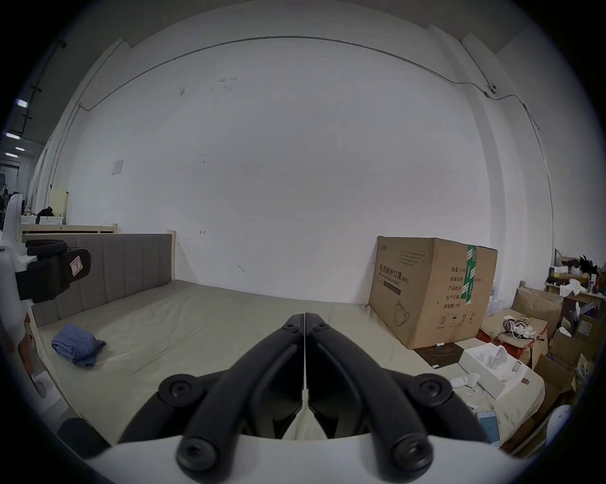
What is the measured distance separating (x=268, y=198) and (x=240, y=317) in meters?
0.778

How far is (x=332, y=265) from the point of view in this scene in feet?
3.945

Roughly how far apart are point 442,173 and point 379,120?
69.6 centimetres

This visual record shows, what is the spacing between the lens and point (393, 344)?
66.0cm

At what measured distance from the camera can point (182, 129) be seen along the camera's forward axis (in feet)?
3.851

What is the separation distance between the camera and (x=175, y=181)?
1191 mm

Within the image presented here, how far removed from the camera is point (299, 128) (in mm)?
1167

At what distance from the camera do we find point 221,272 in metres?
1.212

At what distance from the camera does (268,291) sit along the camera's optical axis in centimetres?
121.2

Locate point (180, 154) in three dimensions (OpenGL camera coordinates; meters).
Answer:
(-1.049, 0.756, -1.182)

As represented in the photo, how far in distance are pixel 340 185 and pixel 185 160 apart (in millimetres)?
1272

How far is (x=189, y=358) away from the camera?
0.429 meters

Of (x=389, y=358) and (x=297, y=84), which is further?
(x=297, y=84)

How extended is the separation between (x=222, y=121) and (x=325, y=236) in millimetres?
1267

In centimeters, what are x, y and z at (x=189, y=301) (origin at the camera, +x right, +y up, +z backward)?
(-65.1, -33.7, -86.1)

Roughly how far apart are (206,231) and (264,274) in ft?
1.756

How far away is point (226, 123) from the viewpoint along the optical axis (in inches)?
46.06

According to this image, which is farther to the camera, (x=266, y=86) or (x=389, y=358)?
(x=266, y=86)

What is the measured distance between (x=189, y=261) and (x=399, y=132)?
1.983m

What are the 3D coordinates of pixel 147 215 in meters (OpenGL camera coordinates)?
(-1.390, 0.245, -1.204)
